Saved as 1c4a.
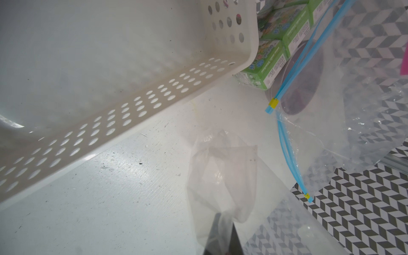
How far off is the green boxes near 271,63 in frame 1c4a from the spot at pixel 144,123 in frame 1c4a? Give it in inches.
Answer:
It's about 6.6 inches.
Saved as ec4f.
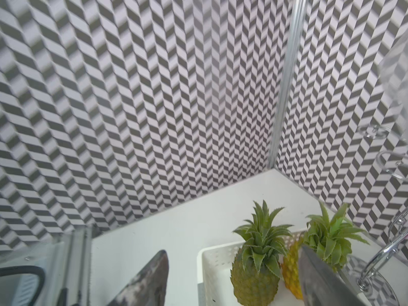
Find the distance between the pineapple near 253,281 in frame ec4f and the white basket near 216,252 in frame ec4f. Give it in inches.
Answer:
About 4.5 inches apart.
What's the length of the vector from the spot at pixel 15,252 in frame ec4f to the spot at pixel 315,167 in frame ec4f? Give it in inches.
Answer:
Estimated: 35.9 inches.
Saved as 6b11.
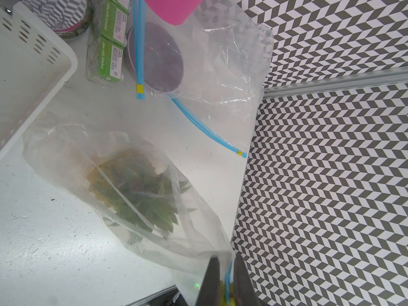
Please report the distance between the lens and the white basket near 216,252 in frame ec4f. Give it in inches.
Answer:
That's 15.0 inches.
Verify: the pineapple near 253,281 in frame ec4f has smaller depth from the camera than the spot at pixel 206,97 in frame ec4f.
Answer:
yes
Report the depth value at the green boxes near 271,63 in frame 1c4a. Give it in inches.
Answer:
7.2 inches or so.
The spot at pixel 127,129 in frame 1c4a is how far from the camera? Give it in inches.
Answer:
It's roughly 5.1 inches from the lens.
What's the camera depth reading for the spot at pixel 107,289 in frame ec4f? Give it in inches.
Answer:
Somewhere near 15.5 inches.
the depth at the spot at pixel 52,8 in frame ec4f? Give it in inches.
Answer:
It's roughly 13.0 inches from the lens.
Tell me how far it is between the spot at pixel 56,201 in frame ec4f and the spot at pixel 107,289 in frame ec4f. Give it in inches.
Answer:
approx 9.6 inches
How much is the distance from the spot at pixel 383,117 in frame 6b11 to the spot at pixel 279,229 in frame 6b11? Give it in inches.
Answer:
19.3 inches
